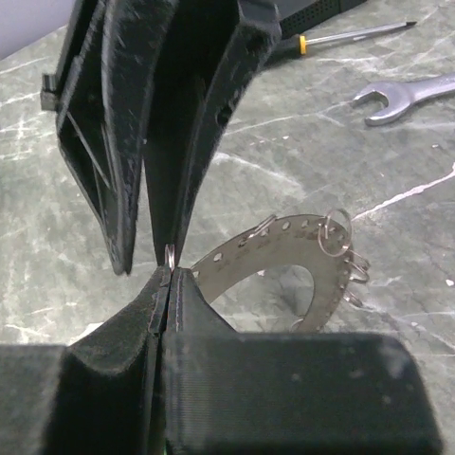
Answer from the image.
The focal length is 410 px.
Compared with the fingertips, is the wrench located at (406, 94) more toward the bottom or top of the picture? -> top
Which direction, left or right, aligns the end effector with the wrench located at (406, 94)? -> right
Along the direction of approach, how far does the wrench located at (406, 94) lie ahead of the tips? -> 213 mm
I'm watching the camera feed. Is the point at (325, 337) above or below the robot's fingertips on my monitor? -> below
